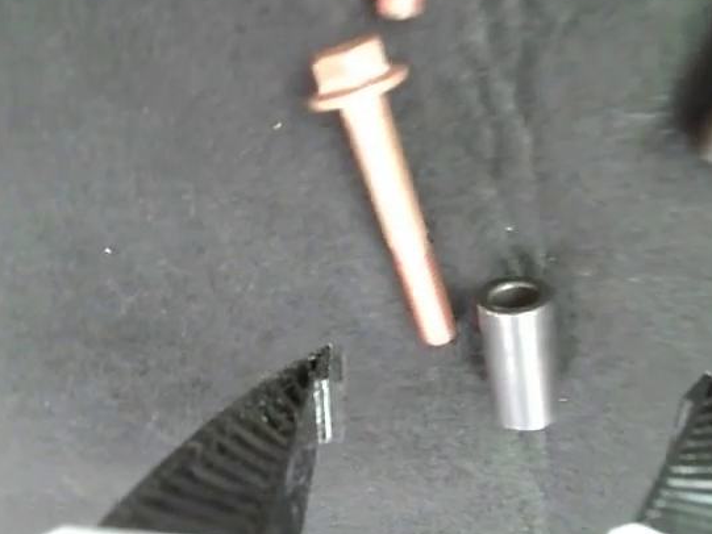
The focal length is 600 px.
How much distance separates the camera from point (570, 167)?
14.6cm

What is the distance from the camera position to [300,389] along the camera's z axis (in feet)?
0.380

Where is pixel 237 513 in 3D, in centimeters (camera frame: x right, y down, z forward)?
(-1.7, 3.5, 8.7)

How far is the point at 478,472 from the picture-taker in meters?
0.199

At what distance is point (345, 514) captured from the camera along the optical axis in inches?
8.57

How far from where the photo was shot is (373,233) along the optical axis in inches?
6.44

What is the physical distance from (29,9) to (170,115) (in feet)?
0.134

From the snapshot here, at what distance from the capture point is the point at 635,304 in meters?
0.160

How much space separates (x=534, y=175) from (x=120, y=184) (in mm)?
112

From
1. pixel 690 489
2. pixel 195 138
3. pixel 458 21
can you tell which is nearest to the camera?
pixel 690 489

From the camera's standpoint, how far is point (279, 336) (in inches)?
7.30

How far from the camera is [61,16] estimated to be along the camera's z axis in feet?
0.482

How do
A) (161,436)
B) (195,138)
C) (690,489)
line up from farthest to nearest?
(161,436)
(195,138)
(690,489)

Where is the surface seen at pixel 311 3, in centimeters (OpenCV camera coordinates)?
(-1.0, -6.0, 13.8)

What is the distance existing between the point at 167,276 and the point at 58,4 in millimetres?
77

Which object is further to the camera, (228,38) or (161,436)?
(161,436)

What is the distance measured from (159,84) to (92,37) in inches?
0.74

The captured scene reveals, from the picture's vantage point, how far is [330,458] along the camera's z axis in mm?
206

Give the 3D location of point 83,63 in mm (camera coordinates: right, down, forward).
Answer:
(-69, -51, 153)

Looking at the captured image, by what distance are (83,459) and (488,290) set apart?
0.167 m

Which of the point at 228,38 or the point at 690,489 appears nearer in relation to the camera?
the point at 690,489

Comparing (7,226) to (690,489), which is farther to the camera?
(7,226)

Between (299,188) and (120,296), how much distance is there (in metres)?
0.071
